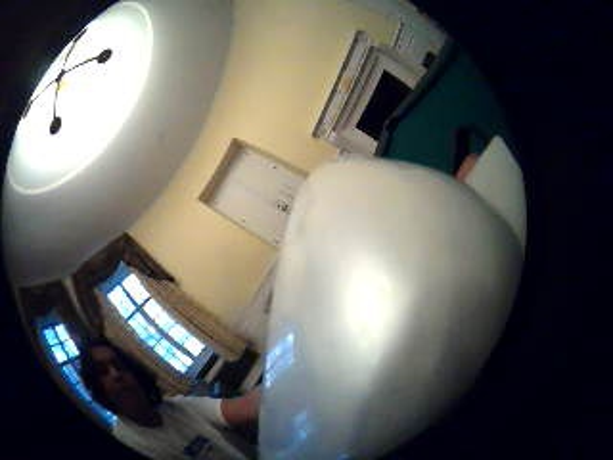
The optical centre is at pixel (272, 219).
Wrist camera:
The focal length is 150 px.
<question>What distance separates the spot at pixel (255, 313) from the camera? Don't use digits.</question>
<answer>seven feet</answer>
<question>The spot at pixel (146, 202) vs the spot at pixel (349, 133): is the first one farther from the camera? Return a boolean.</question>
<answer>true</answer>
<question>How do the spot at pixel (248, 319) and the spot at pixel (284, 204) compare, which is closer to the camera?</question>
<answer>the spot at pixel (248, 319)</answer>
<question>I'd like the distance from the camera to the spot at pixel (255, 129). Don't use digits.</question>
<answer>eight feet</answer>
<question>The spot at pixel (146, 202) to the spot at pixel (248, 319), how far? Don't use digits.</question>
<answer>eleven feet</answer>
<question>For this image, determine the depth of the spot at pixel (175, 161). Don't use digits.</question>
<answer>nine feet</answer>
